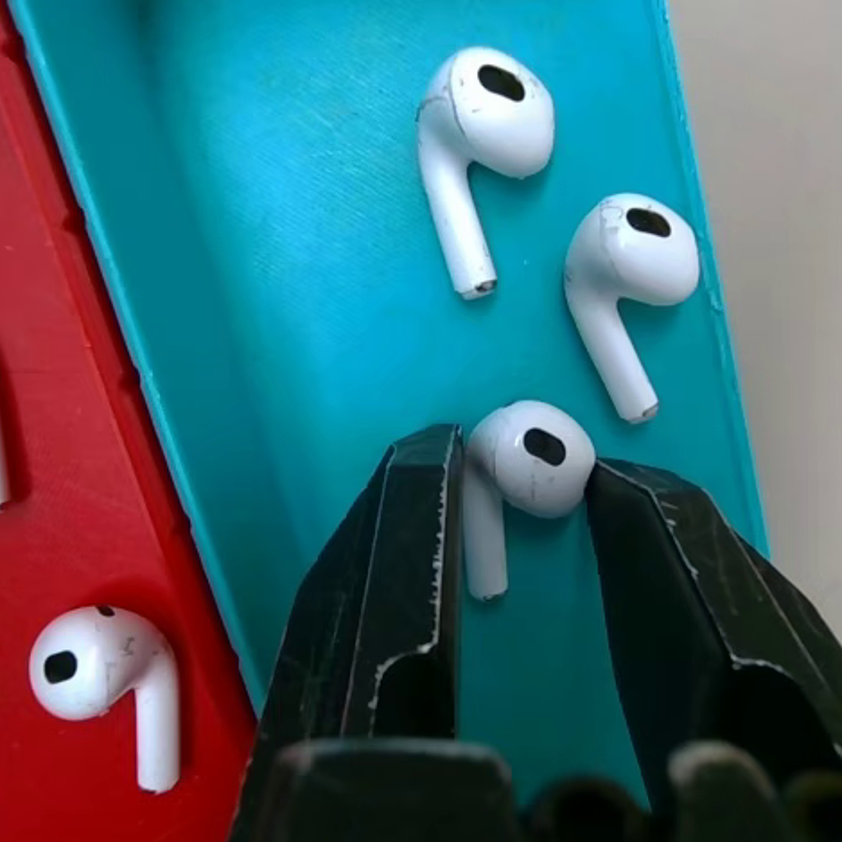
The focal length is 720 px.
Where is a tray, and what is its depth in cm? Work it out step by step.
Position in the image: (237, 135)
Endpoints: (132, 353), (695, 175)
Size in the image = sqrt((695 - 132)**2 + (353 - 175)**2) = 590 px
Real size ~ 7.9 cm
Depth = focal length * real size / size in the image = 720 * 7.9 / 590 = 9.6 cm
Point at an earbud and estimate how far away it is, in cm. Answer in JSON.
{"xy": [485, 108], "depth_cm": 9.1}
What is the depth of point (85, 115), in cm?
7.7
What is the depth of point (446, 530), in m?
0.070
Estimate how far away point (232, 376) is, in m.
0.097
